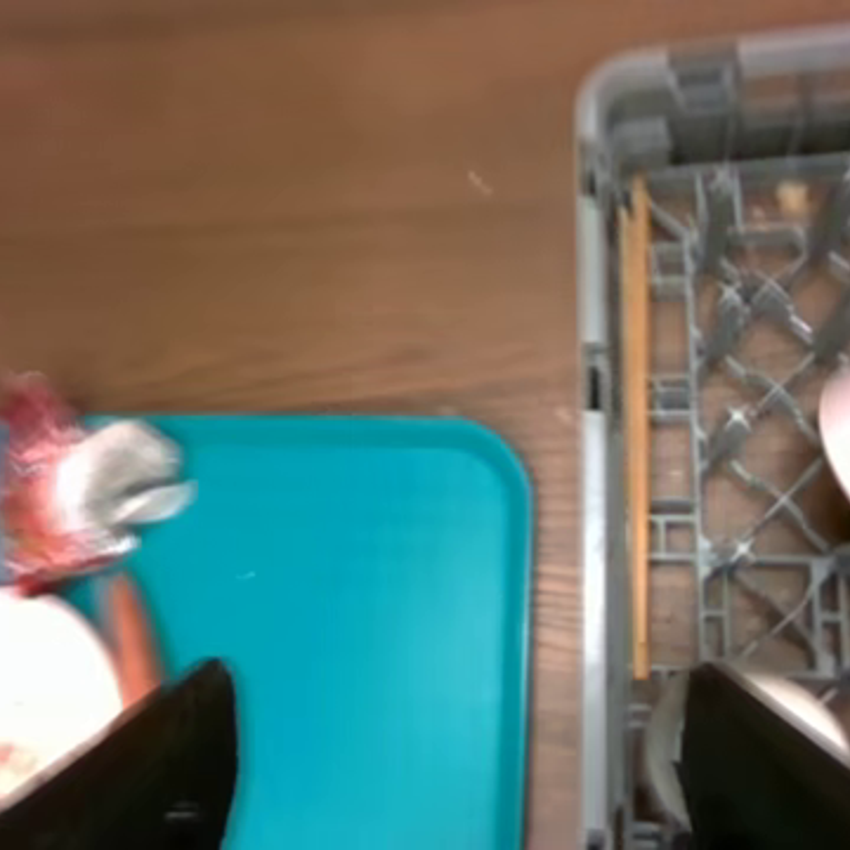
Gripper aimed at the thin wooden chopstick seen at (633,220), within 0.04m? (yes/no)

no

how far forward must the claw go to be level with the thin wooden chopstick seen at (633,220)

0.344m

